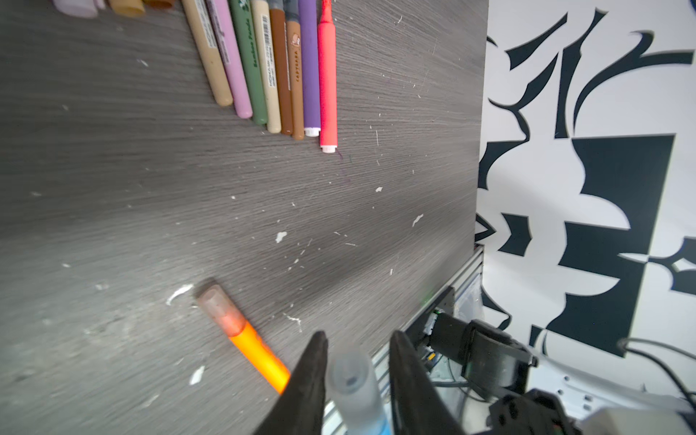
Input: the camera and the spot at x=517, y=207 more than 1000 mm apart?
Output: no
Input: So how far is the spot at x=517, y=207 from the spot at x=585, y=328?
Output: approximately 28.8 cm
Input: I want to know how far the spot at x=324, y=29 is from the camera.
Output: approximately 20.2 cm
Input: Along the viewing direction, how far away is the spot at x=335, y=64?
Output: approximately 21.3 cm
